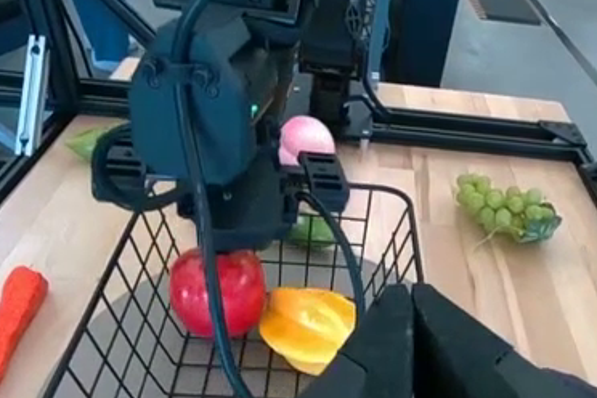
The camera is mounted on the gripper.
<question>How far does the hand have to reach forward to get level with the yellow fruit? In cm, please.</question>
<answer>about 27.0 centimetres</answer>
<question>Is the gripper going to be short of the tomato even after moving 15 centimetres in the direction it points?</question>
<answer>yes</answer>
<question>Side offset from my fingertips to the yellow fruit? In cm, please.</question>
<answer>left: 5.5 centimetres</answer>
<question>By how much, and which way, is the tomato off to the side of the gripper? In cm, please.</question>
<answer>left: 10.1 centimetres</answer>
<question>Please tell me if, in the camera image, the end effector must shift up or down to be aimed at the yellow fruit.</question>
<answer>down</answer>
